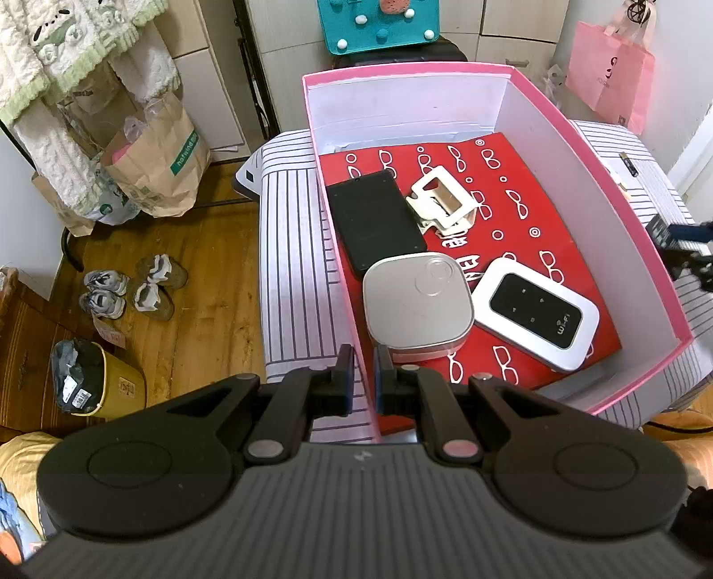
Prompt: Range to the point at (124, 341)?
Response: 0.94 m

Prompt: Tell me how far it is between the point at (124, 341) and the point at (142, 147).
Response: 0.67 m

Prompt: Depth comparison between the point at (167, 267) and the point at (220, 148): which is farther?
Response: the point at (220, 148)

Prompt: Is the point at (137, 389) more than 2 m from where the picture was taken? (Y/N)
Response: N

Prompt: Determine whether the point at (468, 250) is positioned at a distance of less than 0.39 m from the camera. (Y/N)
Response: Y

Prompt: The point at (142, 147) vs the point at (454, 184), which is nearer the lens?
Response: the point at (454, 184)

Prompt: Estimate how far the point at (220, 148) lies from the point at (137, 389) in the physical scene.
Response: 0.97 m

